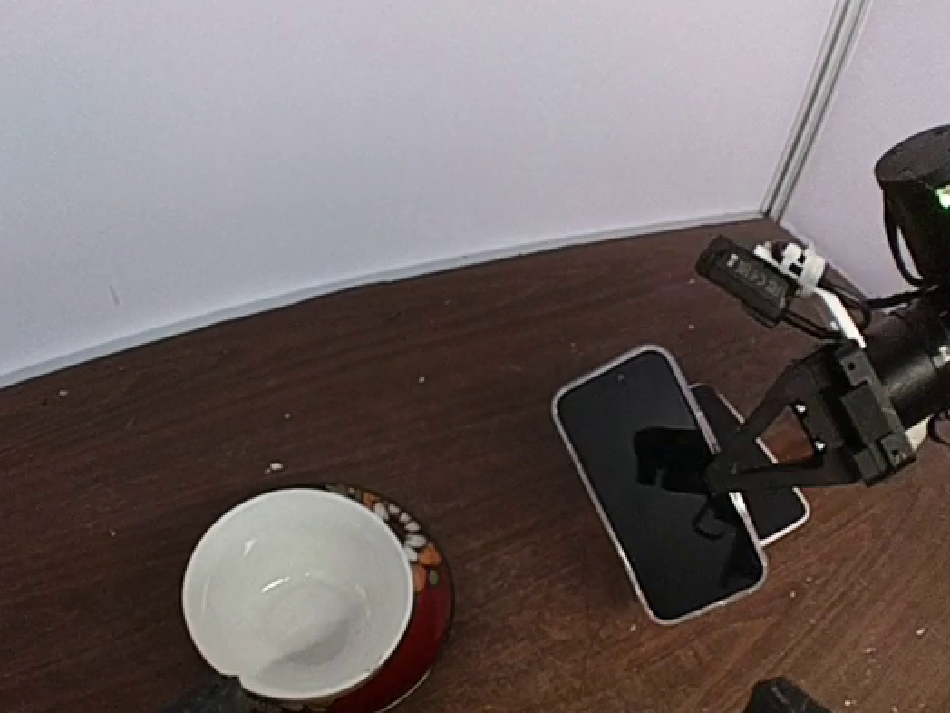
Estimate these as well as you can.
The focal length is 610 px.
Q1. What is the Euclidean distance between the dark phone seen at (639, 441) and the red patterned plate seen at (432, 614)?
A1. 15.3 cm.

